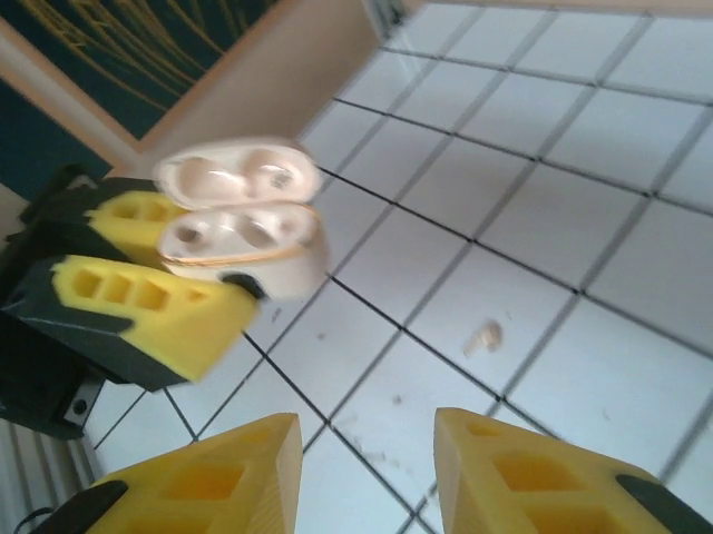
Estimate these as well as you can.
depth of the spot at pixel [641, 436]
Roughly 27.0 centimeters from the viewpoint.
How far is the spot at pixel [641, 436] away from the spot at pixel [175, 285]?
~28.5 centimeters
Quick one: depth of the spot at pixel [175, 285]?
13.9 centimeters or so.
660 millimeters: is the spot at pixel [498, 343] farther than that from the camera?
No
